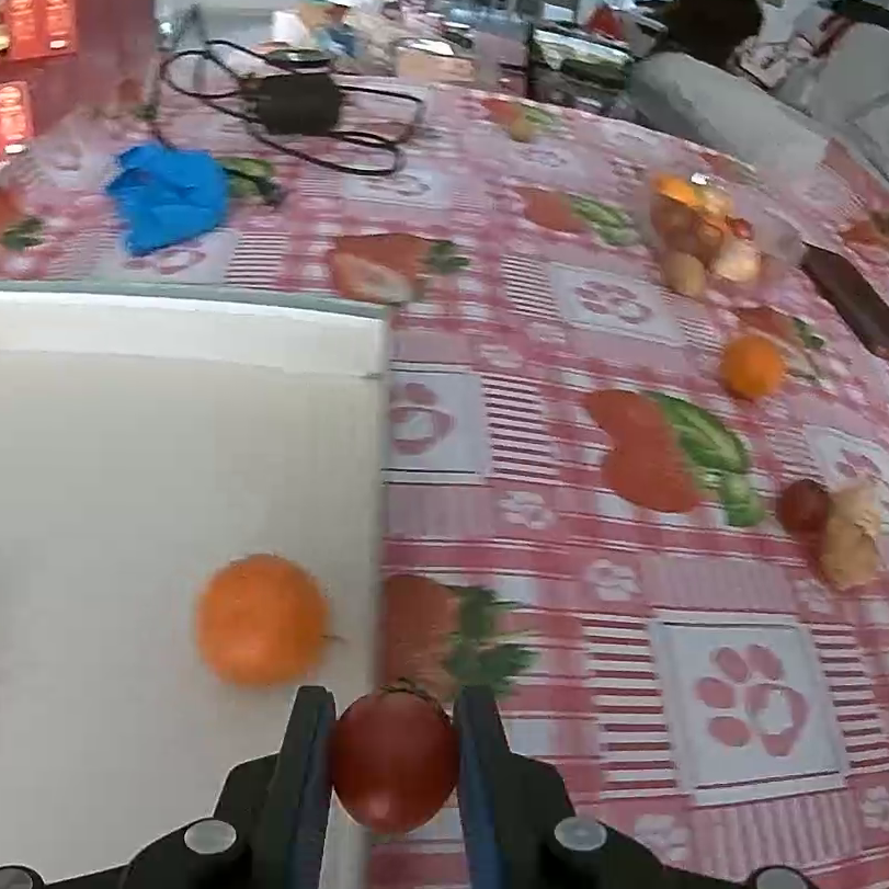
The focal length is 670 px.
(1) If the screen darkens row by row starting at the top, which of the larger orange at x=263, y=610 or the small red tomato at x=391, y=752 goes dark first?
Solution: the larger orange
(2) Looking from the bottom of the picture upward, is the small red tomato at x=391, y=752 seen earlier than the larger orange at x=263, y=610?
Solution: yes
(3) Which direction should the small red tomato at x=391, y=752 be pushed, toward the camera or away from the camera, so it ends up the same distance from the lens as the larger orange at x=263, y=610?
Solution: away from the camera
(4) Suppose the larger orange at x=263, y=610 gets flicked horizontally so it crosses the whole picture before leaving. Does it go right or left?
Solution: right
